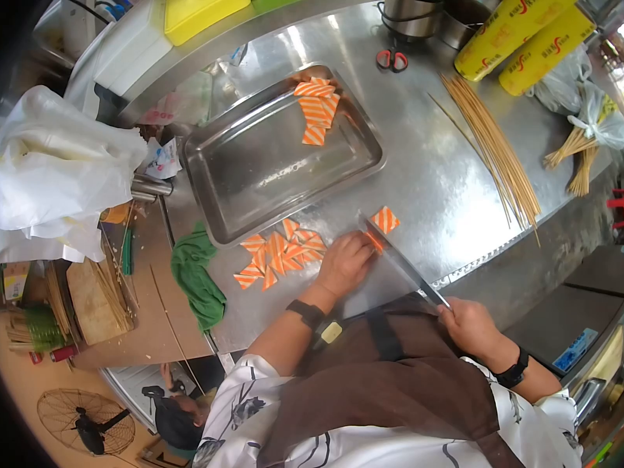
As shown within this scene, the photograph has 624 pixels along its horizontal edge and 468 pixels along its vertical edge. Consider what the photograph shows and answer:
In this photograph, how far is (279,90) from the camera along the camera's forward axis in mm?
481

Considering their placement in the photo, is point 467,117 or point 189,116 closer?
point 467,117

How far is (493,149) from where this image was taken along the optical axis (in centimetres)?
40.7

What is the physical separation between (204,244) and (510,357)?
0.61 metres

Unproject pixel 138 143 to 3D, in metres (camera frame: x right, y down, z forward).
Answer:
(-0.276, -0.136, 0.284)

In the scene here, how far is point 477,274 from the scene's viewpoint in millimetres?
1140

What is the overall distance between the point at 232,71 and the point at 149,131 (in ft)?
0.91

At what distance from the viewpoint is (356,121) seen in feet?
1.46

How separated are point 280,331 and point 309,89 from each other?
465mm

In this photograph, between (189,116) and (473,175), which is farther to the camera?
(189,116)

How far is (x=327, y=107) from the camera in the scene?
17.59 inches

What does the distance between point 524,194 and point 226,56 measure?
2.750 ft

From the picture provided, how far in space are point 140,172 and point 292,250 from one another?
1.349 ft

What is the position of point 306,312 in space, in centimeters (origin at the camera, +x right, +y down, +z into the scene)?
(-1.1, 13.1, 38.7)

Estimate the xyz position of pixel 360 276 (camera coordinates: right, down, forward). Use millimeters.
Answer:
(87, 77, 424)

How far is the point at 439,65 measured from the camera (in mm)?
570

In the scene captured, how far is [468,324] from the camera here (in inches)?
10.72

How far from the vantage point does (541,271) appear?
1.05 m

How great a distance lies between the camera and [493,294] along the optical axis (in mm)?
1144

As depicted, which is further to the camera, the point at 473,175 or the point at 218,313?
the point at 218,313

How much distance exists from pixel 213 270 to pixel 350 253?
0.31 meters
